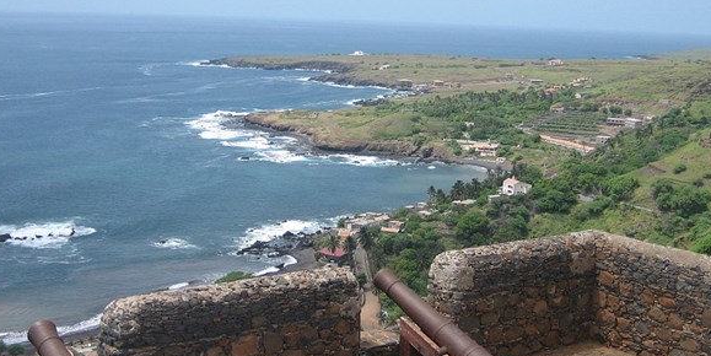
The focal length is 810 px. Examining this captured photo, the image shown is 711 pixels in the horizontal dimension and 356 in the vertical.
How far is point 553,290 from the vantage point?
8.64m

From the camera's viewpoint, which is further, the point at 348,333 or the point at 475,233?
the point at 475,233

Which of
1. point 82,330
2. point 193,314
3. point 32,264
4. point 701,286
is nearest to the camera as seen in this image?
point 193,314

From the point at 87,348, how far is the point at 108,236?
77.3 ft

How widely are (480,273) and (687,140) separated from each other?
72.2 m

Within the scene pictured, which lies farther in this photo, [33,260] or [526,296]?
[33,260]

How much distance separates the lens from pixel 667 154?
236 feet

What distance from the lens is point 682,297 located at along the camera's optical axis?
7972 mm

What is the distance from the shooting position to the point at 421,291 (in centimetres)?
4163

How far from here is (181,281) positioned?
161 feet

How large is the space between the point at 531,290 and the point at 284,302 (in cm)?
286

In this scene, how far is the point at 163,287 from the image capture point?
45.5 m

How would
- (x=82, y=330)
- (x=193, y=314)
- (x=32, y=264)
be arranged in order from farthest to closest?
(x=32, y=264), (x=82, y=330), (x=193, y=314)

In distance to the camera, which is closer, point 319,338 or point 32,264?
point 319,338

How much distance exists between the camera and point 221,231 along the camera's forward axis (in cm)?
6097

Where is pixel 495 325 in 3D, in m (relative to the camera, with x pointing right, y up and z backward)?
(1.43, -1.51, -8.22)

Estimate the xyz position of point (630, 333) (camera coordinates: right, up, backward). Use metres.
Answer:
(2.96, -1.67, -8.60)

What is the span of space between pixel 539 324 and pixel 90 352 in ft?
95.3

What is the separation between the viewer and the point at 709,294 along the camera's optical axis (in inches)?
305

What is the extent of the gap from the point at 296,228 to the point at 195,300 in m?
55.6

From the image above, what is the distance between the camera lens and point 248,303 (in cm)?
682

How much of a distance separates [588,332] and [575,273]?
752 mm

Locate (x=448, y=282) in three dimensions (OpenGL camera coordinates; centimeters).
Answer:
(92, -103, -790)
